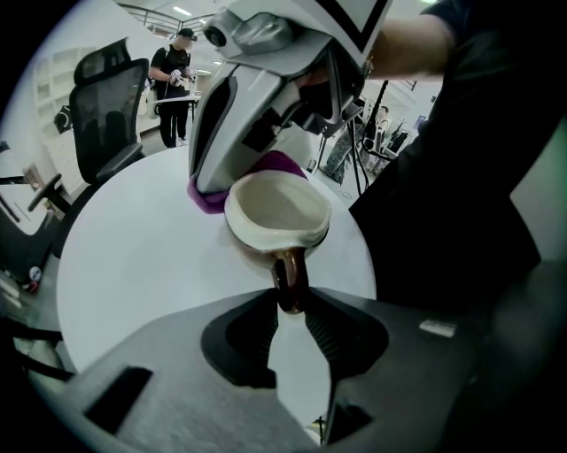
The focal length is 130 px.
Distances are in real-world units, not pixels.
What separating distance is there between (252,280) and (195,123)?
0.16 meters

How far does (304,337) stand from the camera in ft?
0.38

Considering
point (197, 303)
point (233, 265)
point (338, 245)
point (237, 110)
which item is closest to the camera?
point (237, 110)

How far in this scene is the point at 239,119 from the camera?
6.3cm

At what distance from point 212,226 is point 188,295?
89mm

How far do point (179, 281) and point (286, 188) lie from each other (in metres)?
0.14

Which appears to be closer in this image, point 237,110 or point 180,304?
point 237,110

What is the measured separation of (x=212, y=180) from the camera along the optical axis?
3.53 inches

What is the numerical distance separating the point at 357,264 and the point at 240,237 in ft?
0.55

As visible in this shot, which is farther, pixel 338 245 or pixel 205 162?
pixel 338 245

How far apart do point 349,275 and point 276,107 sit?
0.642 ft

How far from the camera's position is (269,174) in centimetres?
11.2

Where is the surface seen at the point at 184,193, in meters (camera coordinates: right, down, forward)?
(-0.166, -0.050, 0.181)

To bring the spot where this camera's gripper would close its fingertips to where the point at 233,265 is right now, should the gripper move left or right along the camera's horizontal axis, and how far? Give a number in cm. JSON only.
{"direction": "left", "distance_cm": 7.0}

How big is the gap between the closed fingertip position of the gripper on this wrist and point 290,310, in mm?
25

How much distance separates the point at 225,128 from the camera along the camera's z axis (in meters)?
0.07

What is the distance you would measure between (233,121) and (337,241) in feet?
0.62

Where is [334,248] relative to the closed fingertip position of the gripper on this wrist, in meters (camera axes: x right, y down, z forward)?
(0.059, -0.018, 0.078)

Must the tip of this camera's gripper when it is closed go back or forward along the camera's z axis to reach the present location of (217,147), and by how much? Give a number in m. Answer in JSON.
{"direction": "back", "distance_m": 0.035}

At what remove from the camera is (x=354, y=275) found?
0.17 meters

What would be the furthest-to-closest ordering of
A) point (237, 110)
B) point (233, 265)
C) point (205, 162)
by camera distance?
point (233, 265), point (205, 162), point (237, 110)

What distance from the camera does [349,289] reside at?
155 millimetres

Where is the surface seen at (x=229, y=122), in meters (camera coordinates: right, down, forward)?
(-0.036, -0.062, 0.066)

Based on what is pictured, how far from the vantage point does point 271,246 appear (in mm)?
93

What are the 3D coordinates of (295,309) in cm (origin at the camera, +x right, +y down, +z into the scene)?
(0.5, 6.2, 8.8)

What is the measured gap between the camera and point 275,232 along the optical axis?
0.298 ft

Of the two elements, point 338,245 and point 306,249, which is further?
point 338,245
